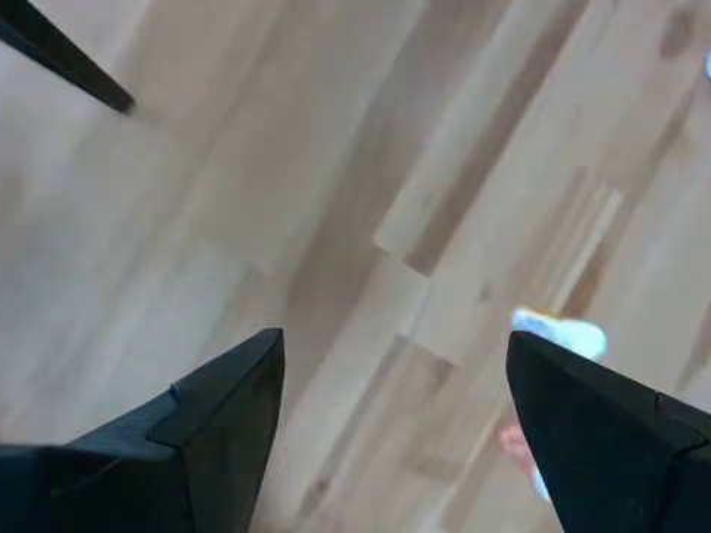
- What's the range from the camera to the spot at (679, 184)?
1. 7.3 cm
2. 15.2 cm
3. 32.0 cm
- 3
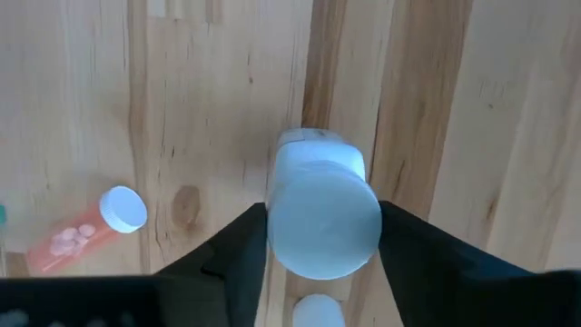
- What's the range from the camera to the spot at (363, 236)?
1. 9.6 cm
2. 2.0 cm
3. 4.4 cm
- 1
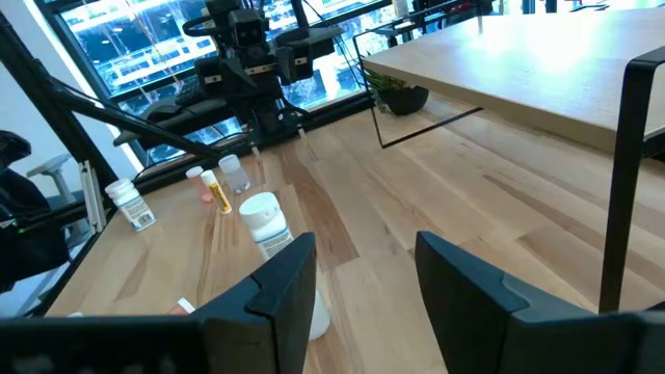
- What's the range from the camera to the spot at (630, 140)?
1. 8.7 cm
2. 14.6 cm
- 2
